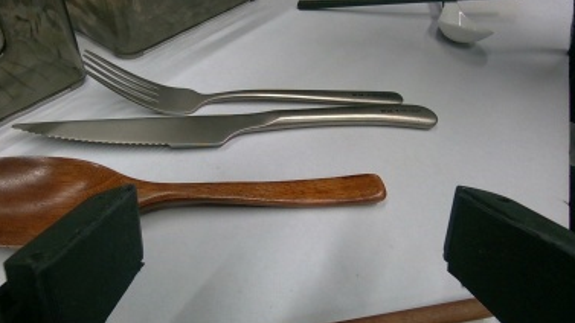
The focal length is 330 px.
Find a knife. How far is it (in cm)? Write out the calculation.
Pixel: (174, 131)
Edge pixels: (57, 138), (437, 118)
Size in the image = √((437 − 57)² + (138 − 118)²) = 381 px
True size ≈ 21.1 cm
Depth = focal length × true size / size in the image = 330 × 21.1 / 381 = 18.3 cm
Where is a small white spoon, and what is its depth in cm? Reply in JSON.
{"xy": [458, 28], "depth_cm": 27.4}
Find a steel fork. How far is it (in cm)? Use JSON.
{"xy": [168, 99], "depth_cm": 18.5}
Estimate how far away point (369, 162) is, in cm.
17.9
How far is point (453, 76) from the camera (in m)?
0.252
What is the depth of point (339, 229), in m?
0.149
